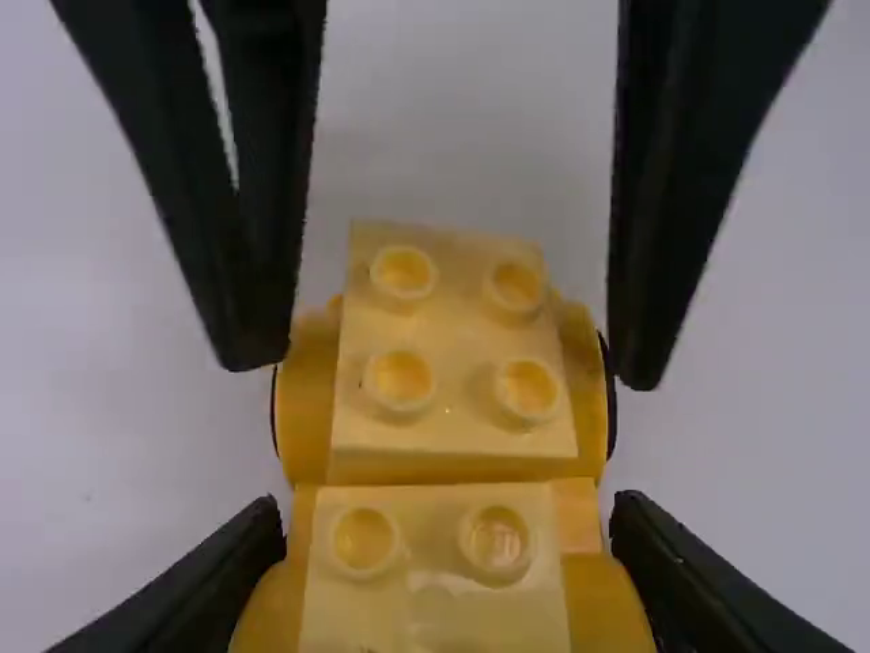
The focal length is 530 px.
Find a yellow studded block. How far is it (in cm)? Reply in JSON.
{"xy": [451, 388], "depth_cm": 7.2}
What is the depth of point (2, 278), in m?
0.143
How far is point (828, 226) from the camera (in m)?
0.153
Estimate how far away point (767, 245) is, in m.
0.148
